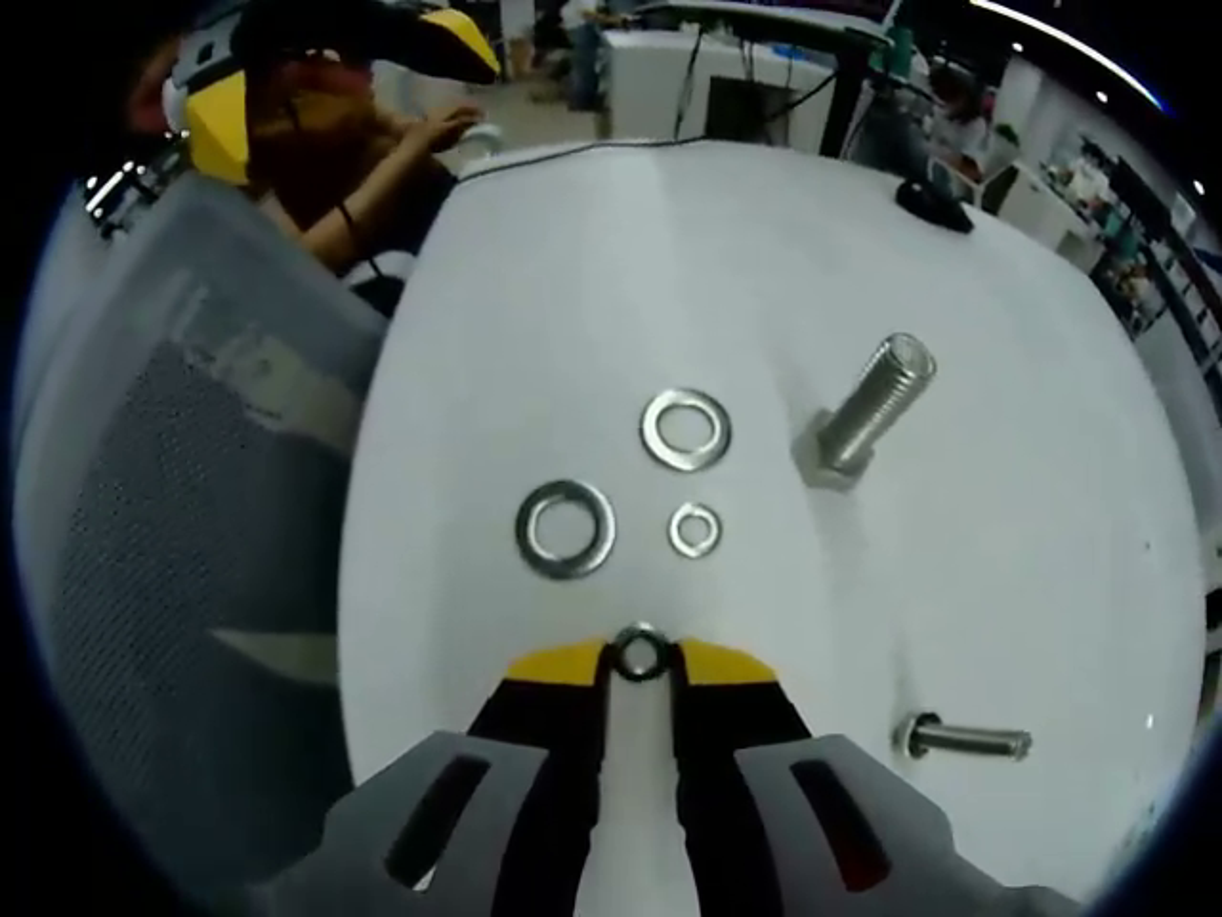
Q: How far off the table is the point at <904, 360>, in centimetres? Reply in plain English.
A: The point at <904, 360> is 6.6 cm above the table.
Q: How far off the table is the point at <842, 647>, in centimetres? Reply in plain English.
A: The point at <842, 647> is 0.0 cm above the table.
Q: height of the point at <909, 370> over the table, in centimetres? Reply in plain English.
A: The point at <909, 370> is 6.5 cm above the table.
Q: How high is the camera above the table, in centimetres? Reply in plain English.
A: The lens's height over the table is 13.6 cm.
